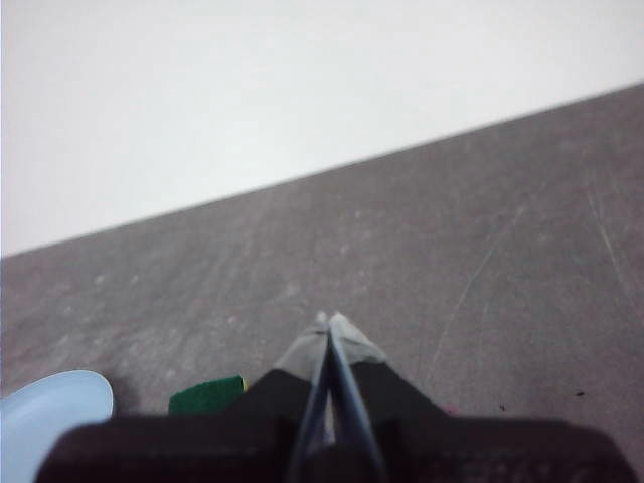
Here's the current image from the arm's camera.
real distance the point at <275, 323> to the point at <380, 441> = 42.7 centimetres
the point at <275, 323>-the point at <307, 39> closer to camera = The point at <275, 323>
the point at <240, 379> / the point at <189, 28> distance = 55.9 centimetres
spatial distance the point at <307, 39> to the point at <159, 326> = 46.8 centimetres
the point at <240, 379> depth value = 39.0 centimetres
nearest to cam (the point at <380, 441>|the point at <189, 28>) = The point at <380, 441>
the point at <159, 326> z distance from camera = 55.1 centimetres
